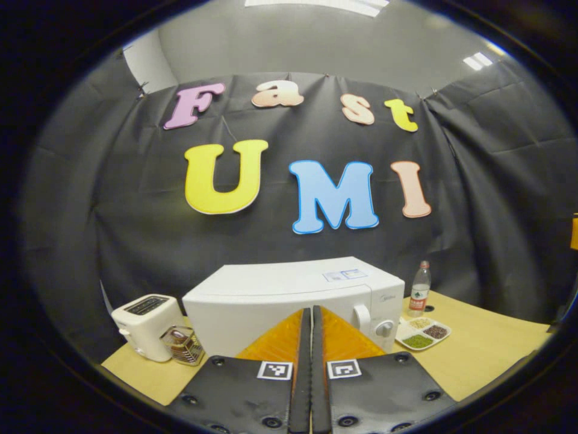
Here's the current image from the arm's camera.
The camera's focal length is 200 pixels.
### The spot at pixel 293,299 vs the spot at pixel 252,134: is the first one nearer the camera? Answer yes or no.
yes

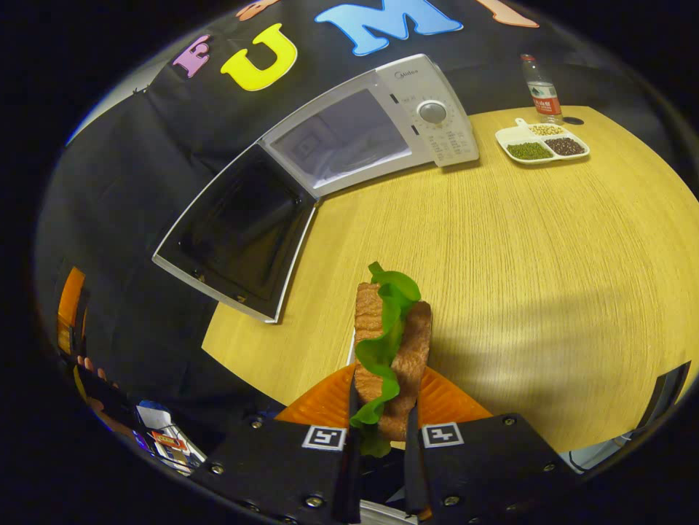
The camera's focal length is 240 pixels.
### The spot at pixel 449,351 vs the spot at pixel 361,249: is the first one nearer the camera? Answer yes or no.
yes

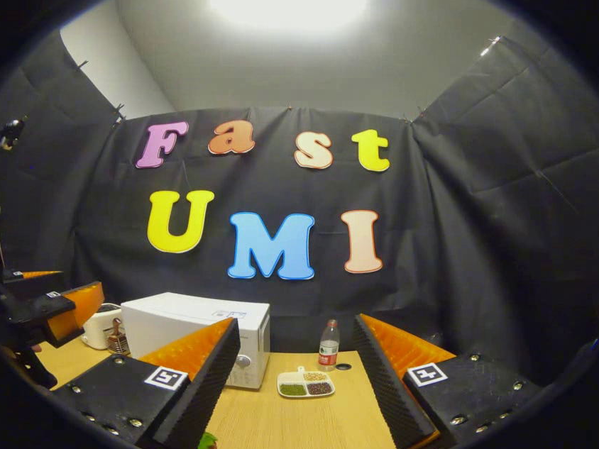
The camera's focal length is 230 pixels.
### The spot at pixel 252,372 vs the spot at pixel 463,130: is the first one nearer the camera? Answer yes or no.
yes

